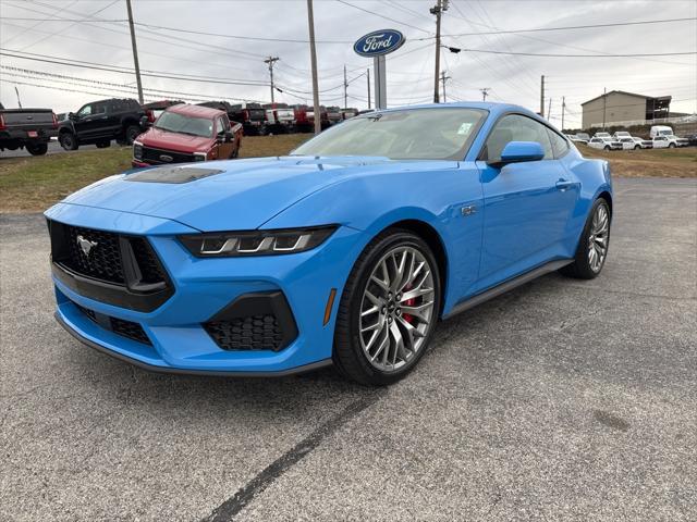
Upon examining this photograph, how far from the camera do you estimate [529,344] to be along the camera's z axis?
304cm

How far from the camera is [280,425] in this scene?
2.18 metres

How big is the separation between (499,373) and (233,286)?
57.7 inches

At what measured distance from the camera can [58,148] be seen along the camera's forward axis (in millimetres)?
22625

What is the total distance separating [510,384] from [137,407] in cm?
176

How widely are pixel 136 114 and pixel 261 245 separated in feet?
60.9

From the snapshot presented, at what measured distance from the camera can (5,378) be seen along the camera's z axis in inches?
105

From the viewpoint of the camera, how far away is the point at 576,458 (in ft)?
6.39

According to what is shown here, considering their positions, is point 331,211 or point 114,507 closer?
point 114,507

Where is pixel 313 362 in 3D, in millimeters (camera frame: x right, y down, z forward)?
(-148, 425, 2154)

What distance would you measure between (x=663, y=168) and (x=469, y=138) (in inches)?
848

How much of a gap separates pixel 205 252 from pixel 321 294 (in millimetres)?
490

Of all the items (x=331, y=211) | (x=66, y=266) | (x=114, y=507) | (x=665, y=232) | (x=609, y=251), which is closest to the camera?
(x=114, y=507)

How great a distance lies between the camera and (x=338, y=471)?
1.88 metres

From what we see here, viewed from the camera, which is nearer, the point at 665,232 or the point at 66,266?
the point at 66,266

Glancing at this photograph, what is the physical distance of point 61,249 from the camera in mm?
2549

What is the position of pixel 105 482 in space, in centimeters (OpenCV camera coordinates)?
(-86, 79, 183)

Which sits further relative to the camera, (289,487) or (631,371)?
(631,371)

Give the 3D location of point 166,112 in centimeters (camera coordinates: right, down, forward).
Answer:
(-426, -347, 1205)

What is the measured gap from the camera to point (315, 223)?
2.06 meters

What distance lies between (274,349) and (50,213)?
1.41 m

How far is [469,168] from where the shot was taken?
2932mm

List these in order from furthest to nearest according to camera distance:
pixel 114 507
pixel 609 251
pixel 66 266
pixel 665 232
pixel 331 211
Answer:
1. pixel 665 232
2. pixel 609 251
3. pixel 66 266
4. pixel 331 211
5. pixel 114 507
